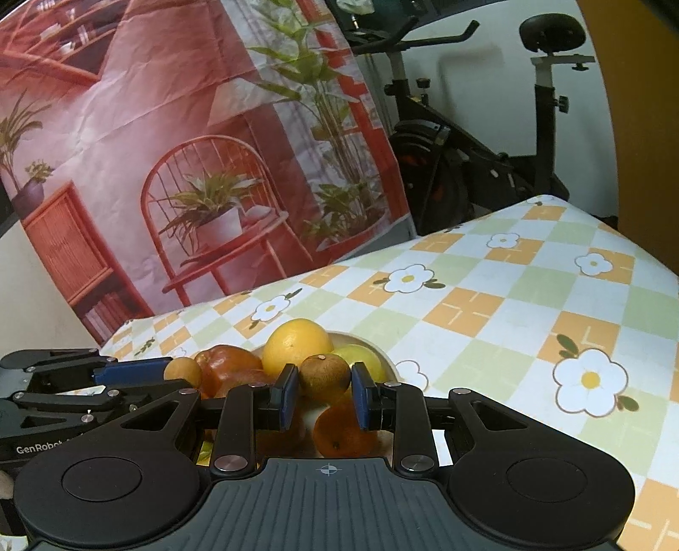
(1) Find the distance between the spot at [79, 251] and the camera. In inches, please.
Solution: 26.6
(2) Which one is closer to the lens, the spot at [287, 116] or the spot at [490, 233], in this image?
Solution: spot at [490, 233]
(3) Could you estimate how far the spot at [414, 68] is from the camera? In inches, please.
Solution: 44.7
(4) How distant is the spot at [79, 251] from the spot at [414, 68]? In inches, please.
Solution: 59.0
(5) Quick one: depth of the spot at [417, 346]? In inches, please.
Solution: 9.6
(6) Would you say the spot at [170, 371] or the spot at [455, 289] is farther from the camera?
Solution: spot at [455, 289]
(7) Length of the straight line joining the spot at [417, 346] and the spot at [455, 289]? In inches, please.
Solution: 3.1
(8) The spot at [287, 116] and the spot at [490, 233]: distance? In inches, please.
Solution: 31.9
